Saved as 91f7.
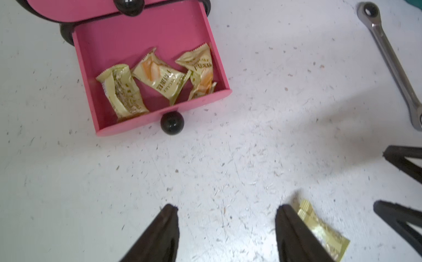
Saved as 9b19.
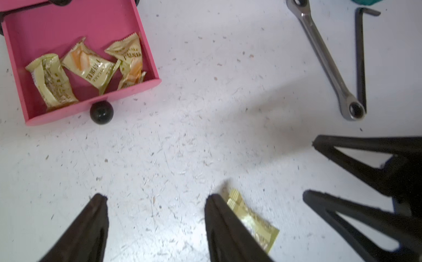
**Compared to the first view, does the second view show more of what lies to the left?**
no

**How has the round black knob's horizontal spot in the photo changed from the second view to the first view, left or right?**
right

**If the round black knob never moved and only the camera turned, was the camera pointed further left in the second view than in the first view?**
no

